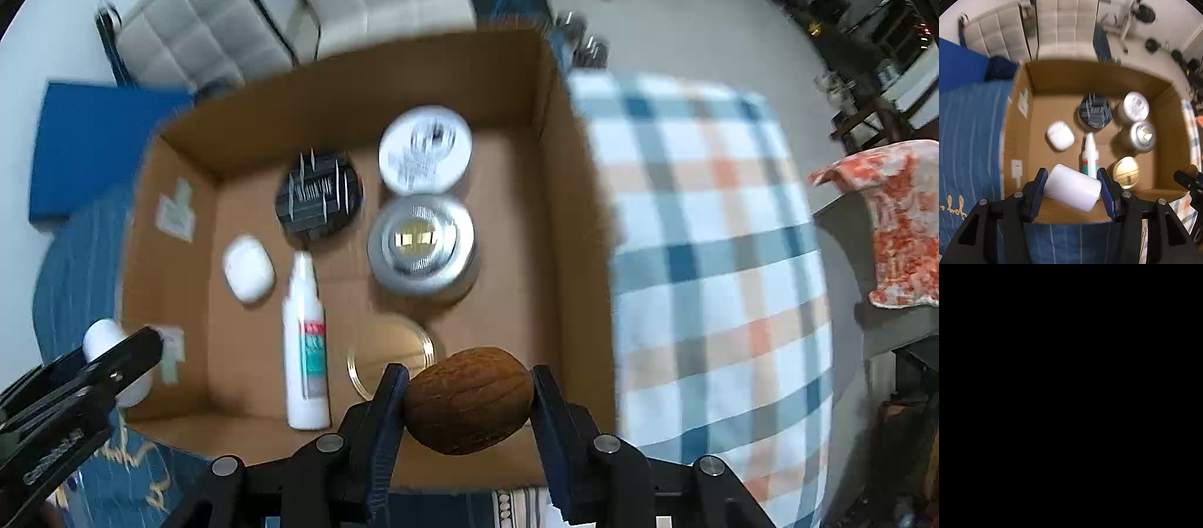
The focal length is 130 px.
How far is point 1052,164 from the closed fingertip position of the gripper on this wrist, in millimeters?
132

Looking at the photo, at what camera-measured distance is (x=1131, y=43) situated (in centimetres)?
153.4

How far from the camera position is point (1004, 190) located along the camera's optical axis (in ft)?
0.470

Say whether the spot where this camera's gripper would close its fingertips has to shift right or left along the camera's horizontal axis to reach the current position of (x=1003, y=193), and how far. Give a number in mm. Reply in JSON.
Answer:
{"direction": "left", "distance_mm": 95}

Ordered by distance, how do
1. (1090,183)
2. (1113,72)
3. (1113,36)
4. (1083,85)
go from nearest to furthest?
(1090,183) → (1113,72) → (1083,85) → (1113,36)

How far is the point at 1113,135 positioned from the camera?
284mm

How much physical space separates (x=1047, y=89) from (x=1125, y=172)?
10.13 inches

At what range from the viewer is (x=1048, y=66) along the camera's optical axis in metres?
0.220

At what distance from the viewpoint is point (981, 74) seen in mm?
527

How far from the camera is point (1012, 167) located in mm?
179

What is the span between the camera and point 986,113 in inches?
10.32

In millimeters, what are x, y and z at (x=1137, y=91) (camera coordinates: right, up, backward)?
(172, 107, -280)

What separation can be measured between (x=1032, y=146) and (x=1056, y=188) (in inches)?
7.14

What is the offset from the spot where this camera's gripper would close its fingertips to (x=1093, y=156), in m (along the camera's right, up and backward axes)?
(0.042, -0.005, -0.102)

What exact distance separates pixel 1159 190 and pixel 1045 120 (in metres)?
0.315

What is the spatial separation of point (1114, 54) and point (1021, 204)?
1.795 metres

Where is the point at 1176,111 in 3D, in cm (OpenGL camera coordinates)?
(22.9, 4.9, -19.6)

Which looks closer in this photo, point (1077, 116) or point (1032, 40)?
point (1077, 116)

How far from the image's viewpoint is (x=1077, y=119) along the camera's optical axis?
0.287 meters

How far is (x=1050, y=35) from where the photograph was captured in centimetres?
67.3

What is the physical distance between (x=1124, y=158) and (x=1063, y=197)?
185 mm

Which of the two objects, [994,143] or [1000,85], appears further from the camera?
[1000,85]

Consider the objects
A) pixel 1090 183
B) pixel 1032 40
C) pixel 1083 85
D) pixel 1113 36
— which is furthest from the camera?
pixel 1113 36

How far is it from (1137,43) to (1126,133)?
2.370m

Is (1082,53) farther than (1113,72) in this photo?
Yes

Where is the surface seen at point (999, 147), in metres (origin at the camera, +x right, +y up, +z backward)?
(-0.163, -0.034, -0.249)

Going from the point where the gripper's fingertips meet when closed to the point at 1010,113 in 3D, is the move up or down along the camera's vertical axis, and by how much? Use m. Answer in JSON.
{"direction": "up", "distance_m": 0.071}
